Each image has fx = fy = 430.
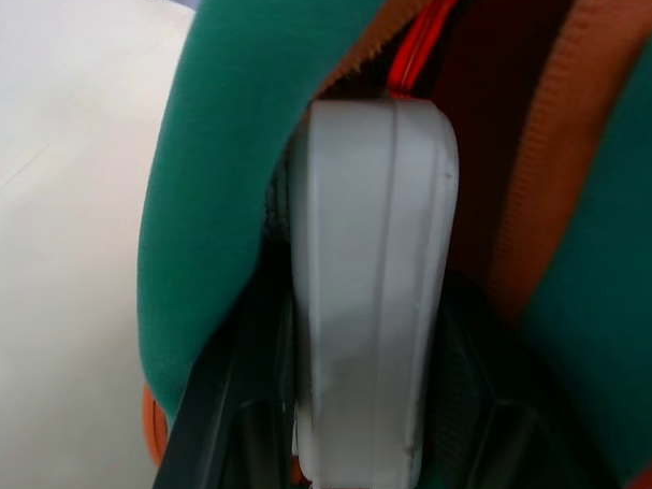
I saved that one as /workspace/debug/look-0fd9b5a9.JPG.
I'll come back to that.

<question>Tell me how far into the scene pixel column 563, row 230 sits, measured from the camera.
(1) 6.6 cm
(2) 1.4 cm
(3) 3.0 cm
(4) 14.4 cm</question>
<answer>1</answer>
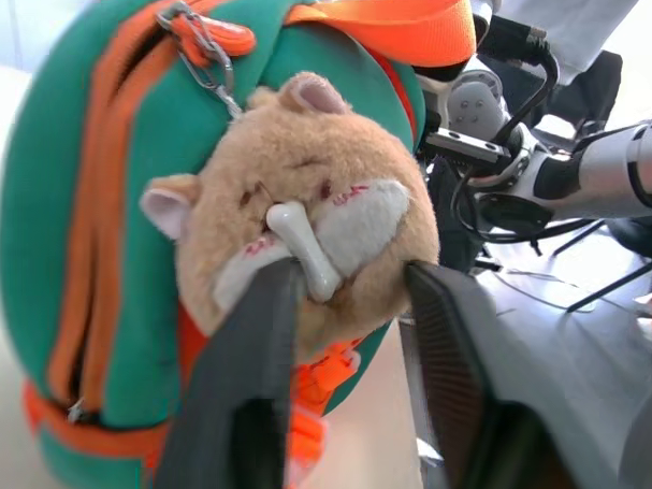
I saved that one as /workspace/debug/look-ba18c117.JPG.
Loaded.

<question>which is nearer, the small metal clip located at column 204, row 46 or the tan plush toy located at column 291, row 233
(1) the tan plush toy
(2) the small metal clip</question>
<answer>1</answer>
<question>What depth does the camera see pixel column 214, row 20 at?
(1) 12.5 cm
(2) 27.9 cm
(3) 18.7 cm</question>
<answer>1</answer>
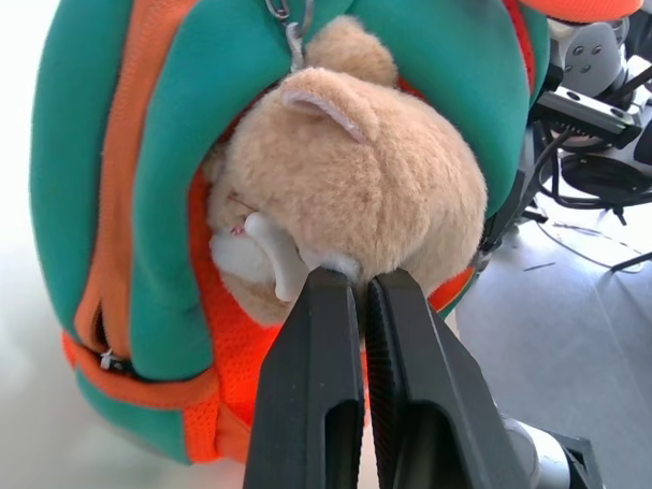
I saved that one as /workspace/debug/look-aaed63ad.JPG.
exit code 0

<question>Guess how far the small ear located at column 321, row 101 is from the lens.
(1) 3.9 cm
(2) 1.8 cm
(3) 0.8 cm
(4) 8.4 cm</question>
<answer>4</answer>
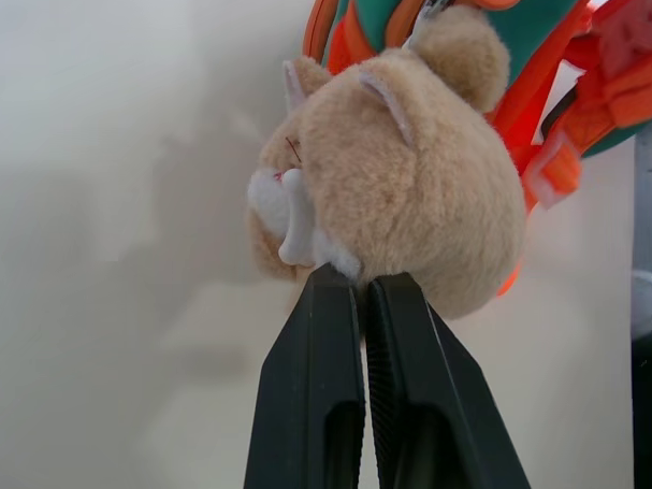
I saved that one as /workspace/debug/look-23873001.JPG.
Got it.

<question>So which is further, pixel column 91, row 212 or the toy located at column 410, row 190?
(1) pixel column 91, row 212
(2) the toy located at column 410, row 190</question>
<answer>1</answer>
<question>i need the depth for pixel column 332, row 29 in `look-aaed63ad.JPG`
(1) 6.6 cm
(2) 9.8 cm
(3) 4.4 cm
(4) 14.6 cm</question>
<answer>2</answer>
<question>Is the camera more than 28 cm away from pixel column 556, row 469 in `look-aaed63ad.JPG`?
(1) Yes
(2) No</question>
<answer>1</answer>
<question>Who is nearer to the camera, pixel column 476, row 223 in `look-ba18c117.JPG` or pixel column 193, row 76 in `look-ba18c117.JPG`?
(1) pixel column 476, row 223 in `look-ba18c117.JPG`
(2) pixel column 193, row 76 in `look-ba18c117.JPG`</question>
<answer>2</answer>
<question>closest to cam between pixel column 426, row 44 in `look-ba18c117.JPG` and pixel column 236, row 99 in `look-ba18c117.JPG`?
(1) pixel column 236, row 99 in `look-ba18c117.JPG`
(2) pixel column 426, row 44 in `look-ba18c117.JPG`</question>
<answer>1</answer>
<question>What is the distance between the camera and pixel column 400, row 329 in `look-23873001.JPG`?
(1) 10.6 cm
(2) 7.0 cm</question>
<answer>2</answer>
